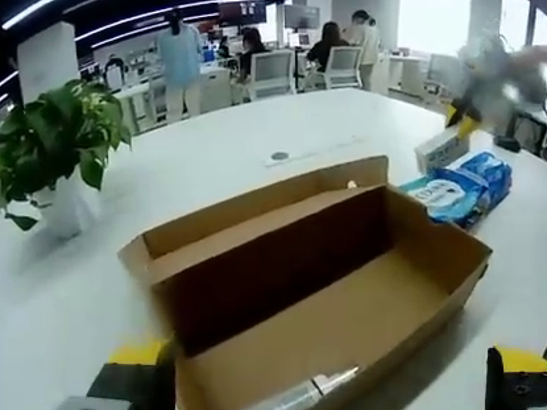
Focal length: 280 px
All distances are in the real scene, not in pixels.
Operator: I want to know how far point 178,58 is from point 299,36. Round it.
Robot: 183 centimeters
Operator: distance from point 244,25 to point 164,41? Round it.
Robot: 108 centimeters
Operator: Point 299,36 is less than 600 centimeters from camera, true?
Robot: Yes
Operator: Find the depth of point 164,41. Round it.
Robot: 211 centimeters
Operator: ok so point 244,25 and point 307,30, which one is further away from the camera in this shot
Robot: Point 307,30
